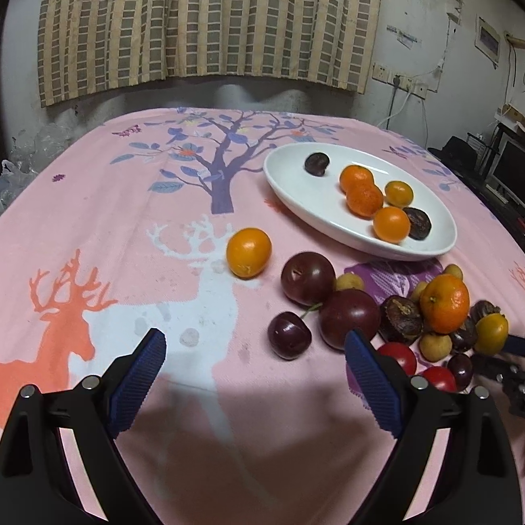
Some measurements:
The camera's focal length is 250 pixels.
For a viewer looking at a mirror reflection of this photo, which item sits on the left-hand side, the orange tomato at [250, 245] or the tangerine at [353, 174]?
Answer: the tangerine
If a hook dragged the tangerine at [353, 174] horizontally until it reached the nearer side edge of the picture, would it move right or left?
Answer: right
